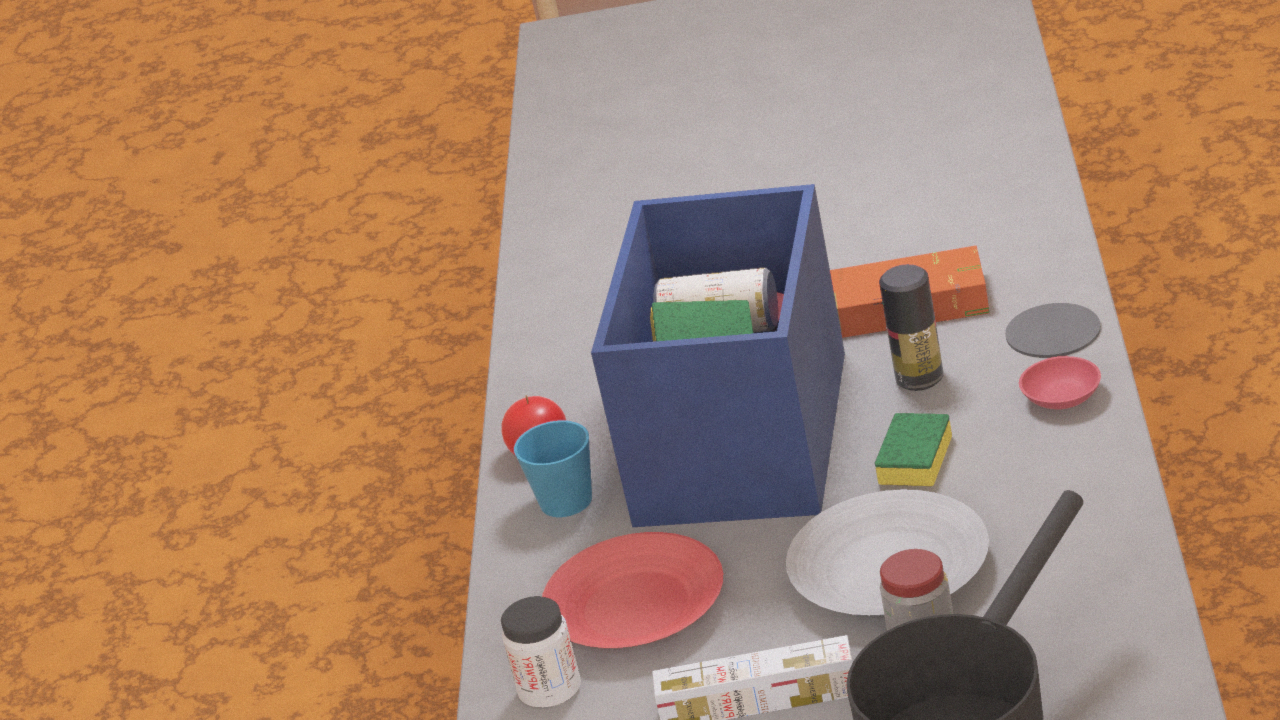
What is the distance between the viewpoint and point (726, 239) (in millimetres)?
3014

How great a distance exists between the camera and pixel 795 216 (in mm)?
2985

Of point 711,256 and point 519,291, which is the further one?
point 519,291

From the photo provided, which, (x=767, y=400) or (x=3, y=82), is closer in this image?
(x=767, y=400)

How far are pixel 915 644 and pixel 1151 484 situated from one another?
1.271ft

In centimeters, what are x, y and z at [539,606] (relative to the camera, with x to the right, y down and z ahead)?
(-9.6, 23.6, 264.2)

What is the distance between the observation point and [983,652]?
252.3 cm

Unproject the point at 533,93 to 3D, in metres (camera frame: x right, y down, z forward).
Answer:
(-0.146, -0.365, 3.782)

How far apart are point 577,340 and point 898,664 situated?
81.3 cm

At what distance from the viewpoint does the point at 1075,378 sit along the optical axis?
2.950 metres

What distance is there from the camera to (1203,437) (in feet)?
13.169

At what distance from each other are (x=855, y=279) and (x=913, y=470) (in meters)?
0.363

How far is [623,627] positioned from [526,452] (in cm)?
27.6

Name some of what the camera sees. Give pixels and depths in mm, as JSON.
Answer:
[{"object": "coaster", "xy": [1052, 330], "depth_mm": 3041}, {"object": "bowl", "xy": [1060, 382], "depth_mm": 2953}]

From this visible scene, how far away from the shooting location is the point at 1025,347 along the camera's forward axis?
3.023 metres

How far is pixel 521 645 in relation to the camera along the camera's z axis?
262.3cm

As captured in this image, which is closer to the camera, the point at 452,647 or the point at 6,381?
the point at 452,647

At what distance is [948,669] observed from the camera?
8.352 feet
